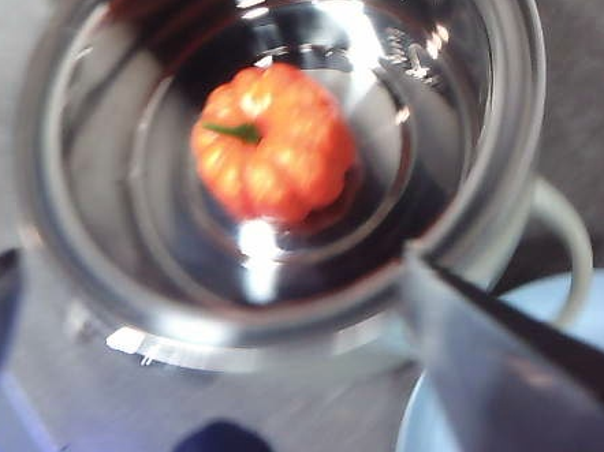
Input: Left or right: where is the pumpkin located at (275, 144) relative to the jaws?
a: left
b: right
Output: b: right
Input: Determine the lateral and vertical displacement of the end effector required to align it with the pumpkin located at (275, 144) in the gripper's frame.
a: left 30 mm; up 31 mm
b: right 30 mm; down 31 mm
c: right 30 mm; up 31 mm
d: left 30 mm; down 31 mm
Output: b: right 30 mm; down 31 mm
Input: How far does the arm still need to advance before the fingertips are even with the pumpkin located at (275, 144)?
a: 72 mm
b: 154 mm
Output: b: 154 mm
